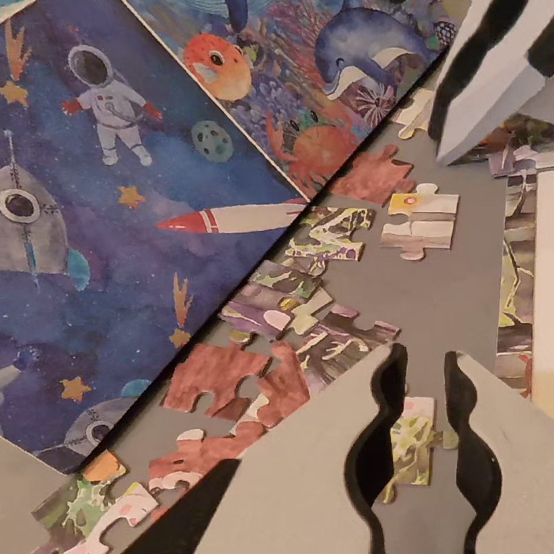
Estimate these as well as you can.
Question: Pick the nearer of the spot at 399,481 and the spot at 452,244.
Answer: The spot at 399,481

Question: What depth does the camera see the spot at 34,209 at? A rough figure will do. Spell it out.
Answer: Twenty-four centimetres

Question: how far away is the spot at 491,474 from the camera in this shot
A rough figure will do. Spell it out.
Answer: Nine centimetres

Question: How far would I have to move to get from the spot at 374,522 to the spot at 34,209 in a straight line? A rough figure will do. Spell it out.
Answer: Nineteen centimetres

